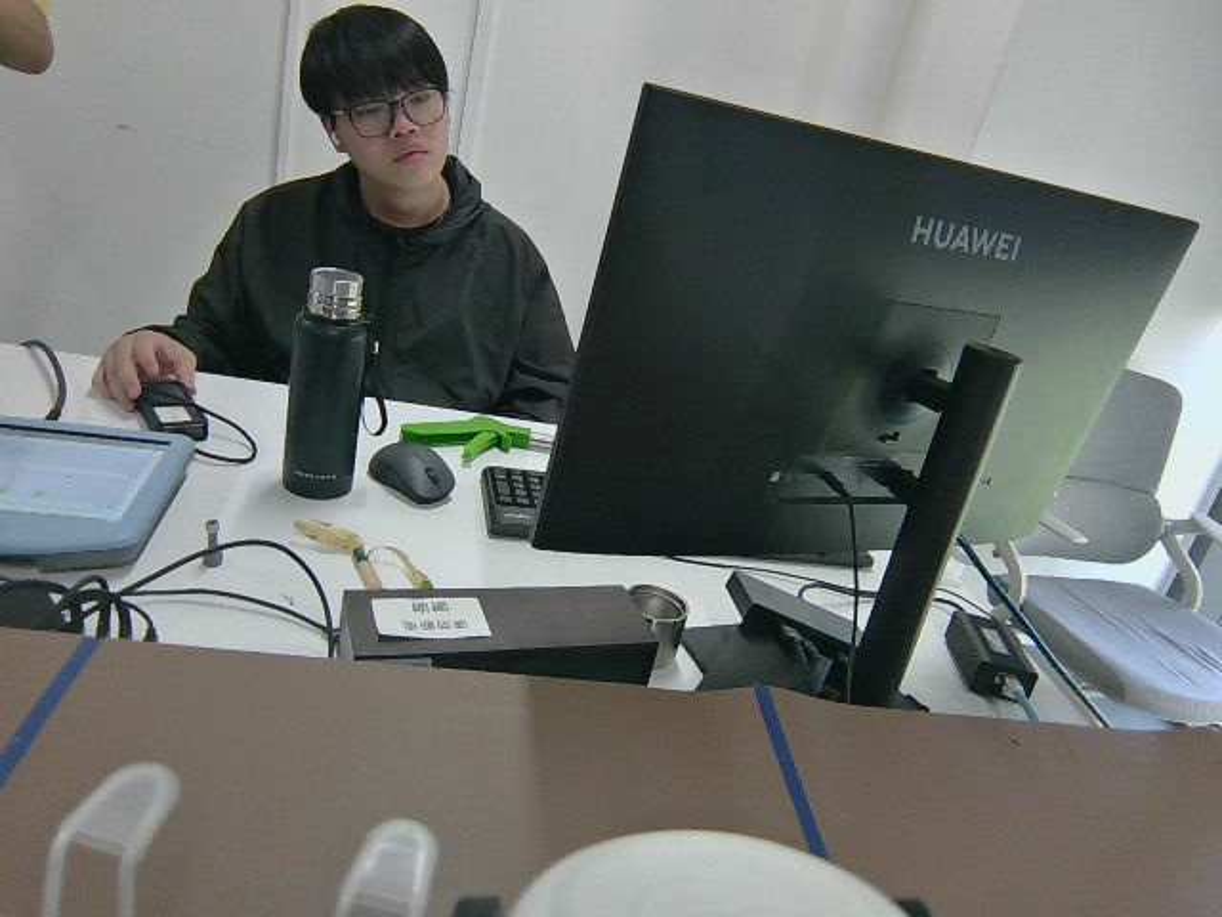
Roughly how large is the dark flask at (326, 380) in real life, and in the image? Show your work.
True span ≈ 23.0 cm
Opposite edges: (316, 498), (336, 269)
Apparent span = sqrt((336 - 316)^2 + (498 - 269)^2) = 230 px
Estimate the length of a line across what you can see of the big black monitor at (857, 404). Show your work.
True span ≈ 31.5 cm
Opposite edges: (821, 553), (919, 152)
Apparent span = sqrt((919 - 821)^2 + (553 - 152)^2) = 413 px
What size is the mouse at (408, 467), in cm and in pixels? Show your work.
True span ≈ 8.9 cm
Opposite edges: (379, 450), (449, 491)
Apparent span = sqrt((449 - 379)^2 + (491 - 450)^2) = 81 px
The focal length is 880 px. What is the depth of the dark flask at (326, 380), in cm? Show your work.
Distance = focal length * true span / apparent span = 880 * 23.0 / 230 = 88.0 cm
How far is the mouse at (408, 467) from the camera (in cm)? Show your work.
Distance = focal length * true span / apparent span = 880 * 8.9 / 81 = 96.7 cm
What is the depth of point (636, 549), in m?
0.65
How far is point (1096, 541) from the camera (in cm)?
190.3
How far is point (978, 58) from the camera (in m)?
1.72
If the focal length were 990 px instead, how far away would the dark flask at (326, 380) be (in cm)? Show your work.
Distance = focal length * true span / apparent span = 990 * 23.0 / 230 = 99.0 cm
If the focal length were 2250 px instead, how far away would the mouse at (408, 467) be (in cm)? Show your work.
Distance = focal length * true span / apparent span = 2250 * 8.9 / 81 = 247.2 cm
